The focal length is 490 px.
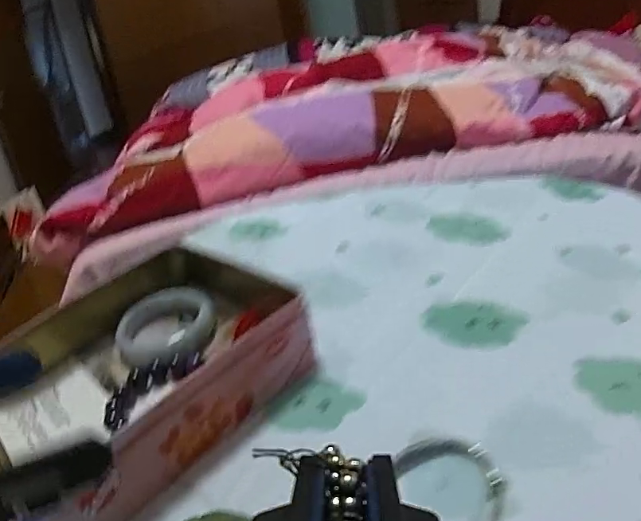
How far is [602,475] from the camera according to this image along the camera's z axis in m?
0.18

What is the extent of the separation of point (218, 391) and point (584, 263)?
0.27 m

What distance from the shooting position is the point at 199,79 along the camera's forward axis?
77.04 inches

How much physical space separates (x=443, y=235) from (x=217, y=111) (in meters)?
0.95

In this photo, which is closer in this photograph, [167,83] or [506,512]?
[506,512]

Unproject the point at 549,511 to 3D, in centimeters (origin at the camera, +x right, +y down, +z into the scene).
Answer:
(10.0, 10.4, 17.3)

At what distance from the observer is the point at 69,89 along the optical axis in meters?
4.06

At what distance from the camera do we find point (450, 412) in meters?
0.24

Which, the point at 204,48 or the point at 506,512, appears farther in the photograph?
the point at 204,48

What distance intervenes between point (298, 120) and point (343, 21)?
3.35 m

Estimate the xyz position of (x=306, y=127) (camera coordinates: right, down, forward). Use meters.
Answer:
(-0.029, -0.279, 0.994)

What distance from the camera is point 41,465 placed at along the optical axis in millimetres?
121

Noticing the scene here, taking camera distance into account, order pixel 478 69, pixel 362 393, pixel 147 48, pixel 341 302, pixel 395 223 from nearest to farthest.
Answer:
pixel 362 393, pixel 341 302, pixel 395 223, pixel 478 69, pixel 147 48

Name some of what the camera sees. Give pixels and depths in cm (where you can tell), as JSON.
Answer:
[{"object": "open metal tin", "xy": [227, 397], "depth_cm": 24.4}, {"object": "silvery bead chain", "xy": [346, 509]}, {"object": "silver bangle", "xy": [470, 489]}, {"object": "pale jade bangle", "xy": [167, 322]}]

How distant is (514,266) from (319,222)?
18.6 cm

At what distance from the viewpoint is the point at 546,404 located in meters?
0.23

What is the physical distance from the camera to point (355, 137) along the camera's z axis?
3.254 ft

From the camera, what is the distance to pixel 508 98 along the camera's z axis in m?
1.10
